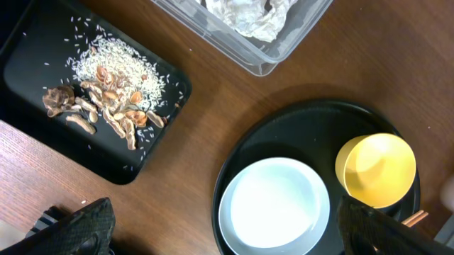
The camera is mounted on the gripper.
finger-to-black tray at (303, 134) gap (centimetres)	31.8
